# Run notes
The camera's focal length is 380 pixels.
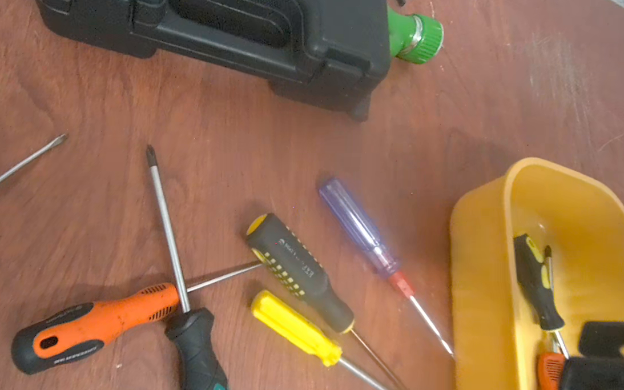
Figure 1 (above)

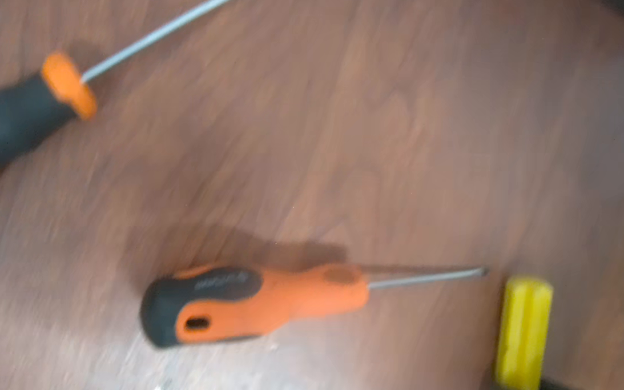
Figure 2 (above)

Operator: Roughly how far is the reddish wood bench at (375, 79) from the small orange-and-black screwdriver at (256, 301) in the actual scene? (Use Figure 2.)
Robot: 0.097m
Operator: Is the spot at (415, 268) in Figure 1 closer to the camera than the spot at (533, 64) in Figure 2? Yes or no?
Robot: no
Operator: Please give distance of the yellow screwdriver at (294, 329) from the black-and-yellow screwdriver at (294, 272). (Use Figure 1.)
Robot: 0.034m
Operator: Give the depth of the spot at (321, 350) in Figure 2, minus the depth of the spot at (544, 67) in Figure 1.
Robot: -0.346m
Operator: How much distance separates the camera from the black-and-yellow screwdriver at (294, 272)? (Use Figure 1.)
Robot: 0.249m
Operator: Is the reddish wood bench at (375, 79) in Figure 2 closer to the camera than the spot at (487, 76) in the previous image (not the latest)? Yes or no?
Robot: yes
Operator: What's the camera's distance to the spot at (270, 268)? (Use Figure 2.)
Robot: 0.153m
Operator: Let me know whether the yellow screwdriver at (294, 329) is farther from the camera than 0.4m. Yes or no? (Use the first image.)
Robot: no
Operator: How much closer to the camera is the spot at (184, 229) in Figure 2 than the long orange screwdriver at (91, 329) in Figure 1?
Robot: 0.048m
